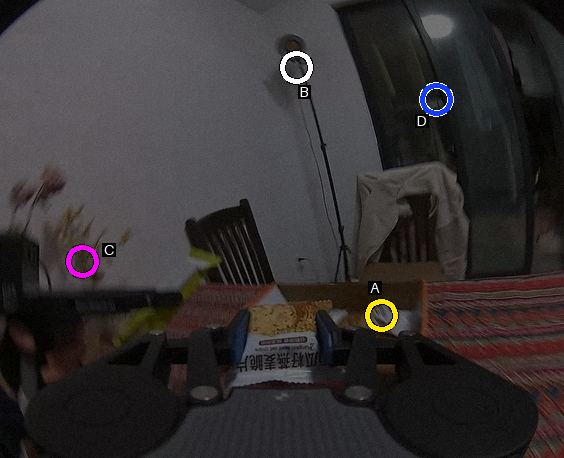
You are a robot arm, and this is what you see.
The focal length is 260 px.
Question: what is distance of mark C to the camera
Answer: around 54 centimetres

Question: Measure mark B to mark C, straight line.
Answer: around 169 centimetres

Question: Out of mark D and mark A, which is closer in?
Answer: mark A

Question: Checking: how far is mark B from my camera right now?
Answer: around 144 centimetres

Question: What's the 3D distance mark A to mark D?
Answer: around 183 centimetres

